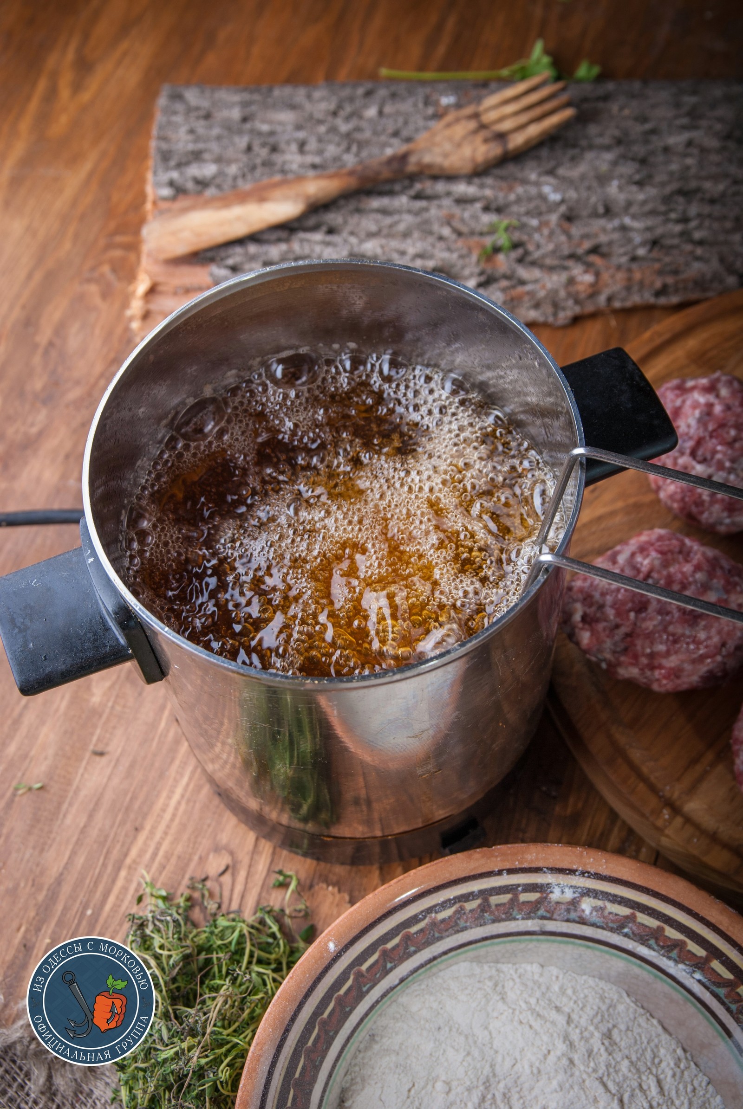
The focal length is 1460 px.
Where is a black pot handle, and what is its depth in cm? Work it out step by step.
Pixel: (619, 410)
Endpoints: (592, 355), (645, 461)
Size in the image = sqrt((645 - 592)^2 + (461 - 355)^2) = 119 px
Real size: about 4.7 cm
Depth = focal length * real size / size in the image = 1460 * 4.7 / 119 = 57.7 cm
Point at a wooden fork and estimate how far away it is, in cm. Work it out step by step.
Pixel: (419, 157)
Endpoints: (146, 246), (565, 103)
Size in the image = sqrt((565 - 146)^2 + (246 - 103)^2) = 443 px
Real size: about 26.0 cm
Depth = focal length * real size / size in the image = 1460 * 26.0 / 443 = 85.7 cm
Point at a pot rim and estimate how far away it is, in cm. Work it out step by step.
Pixel: (344, 680)
Endpoints: (105, 396), (553, 569)
Size in the image = sqrt((553 - 105)^2 + (569 - 396)^2) = 480 px
Real size: about 17.2 cm
Depth = focal length * real size / size in the image = 1460 * 17.2 / 480 = 52.3 cm
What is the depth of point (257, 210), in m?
0.838
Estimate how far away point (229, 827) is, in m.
0.707
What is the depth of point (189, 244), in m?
0.835
